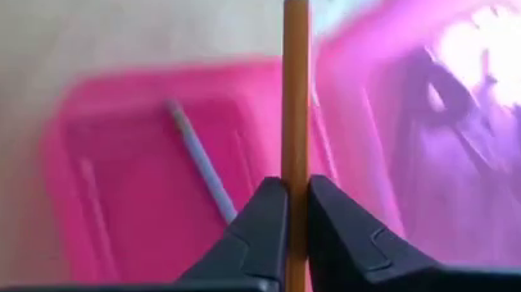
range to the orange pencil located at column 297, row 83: 9.8 cm
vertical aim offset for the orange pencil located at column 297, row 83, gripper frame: up 3.0 cm
